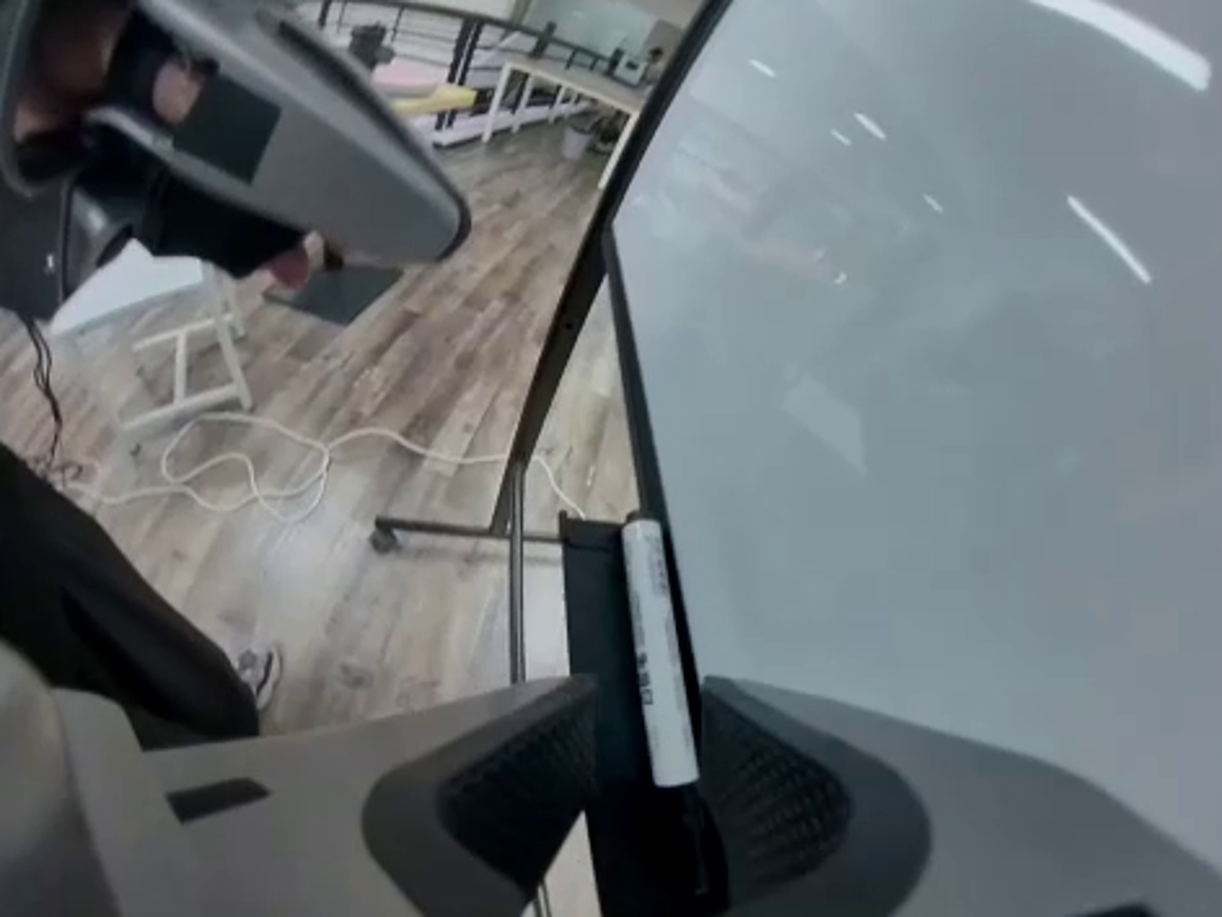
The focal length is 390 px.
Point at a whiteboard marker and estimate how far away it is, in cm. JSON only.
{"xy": [645, 648], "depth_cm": 14.6}
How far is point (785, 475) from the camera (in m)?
0.117
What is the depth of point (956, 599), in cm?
6.7
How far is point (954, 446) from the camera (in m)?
0.071
